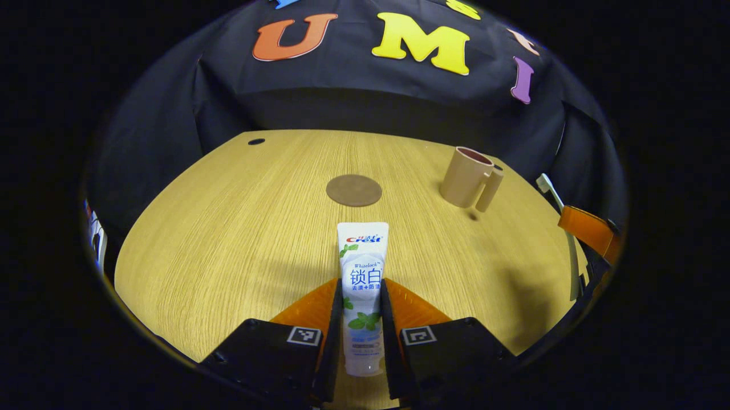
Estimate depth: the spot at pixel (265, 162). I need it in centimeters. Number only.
38.1
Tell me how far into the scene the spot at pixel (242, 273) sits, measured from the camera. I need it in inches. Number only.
6.8
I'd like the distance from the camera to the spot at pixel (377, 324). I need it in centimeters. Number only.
11.9
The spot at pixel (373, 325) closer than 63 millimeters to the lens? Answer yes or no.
No.
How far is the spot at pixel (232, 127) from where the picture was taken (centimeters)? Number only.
48.8
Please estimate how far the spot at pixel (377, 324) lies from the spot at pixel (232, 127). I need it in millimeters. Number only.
768
